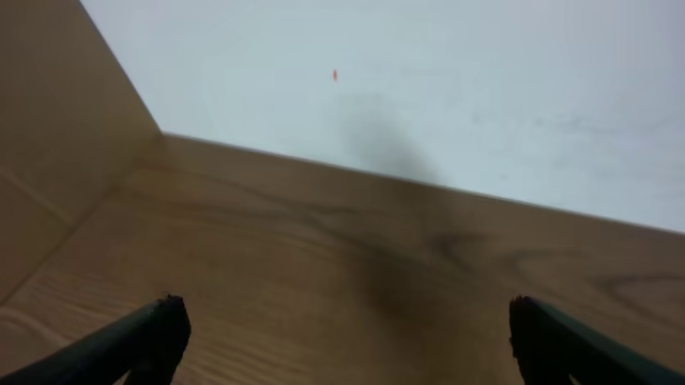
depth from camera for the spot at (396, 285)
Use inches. about 17.2 inches
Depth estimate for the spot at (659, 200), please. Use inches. about 16.7 inches
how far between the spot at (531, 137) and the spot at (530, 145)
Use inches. about 0.5 inches
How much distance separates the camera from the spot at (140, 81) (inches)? about 21.5 inches
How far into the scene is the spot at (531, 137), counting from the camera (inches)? about 16.2 inches
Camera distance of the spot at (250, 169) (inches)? about 22.7 inches
